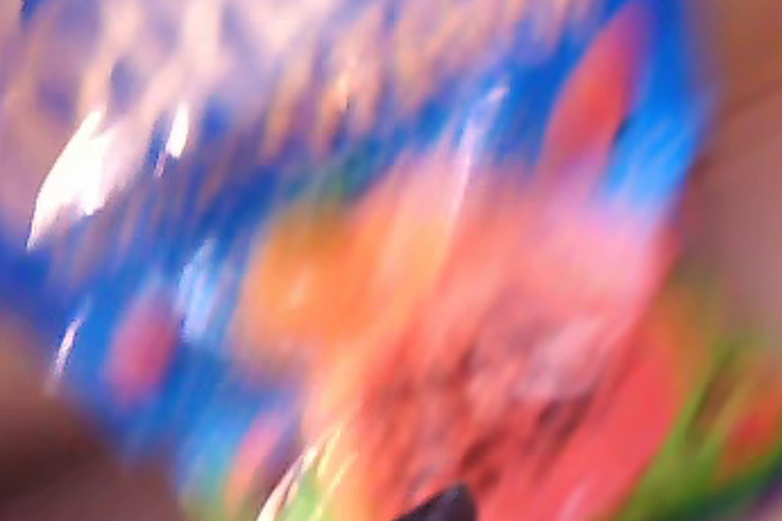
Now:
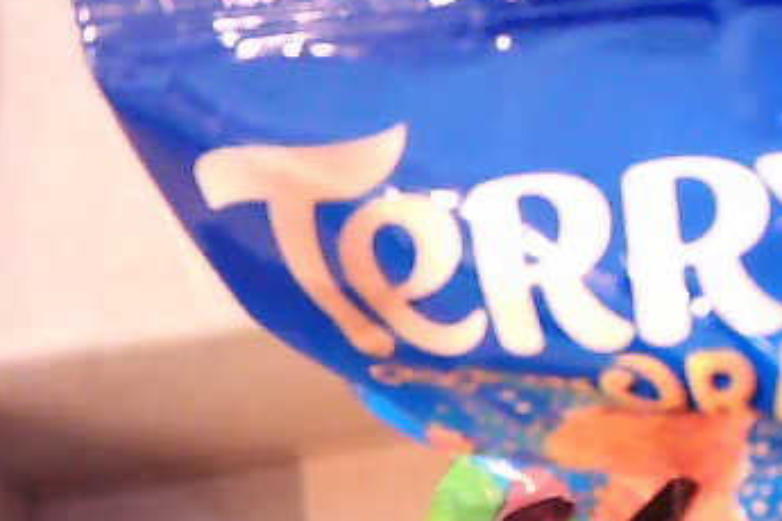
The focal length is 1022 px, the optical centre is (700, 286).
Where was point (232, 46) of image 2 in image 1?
out of view
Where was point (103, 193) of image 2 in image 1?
out of view
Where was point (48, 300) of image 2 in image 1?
out of view
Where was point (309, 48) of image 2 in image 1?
out of view
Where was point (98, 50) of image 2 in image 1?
out of view
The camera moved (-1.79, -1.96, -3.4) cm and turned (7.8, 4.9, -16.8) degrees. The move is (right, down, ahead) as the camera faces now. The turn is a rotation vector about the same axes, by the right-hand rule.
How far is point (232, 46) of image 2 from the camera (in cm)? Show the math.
Same point in image 1: out of view, so can't triangulate
Estimated depth ≈ 8.5 cm
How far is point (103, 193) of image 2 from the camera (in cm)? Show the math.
Same point in image 1: out of view, so can't triangulate
Estimated depth ≈ 15.8 cm
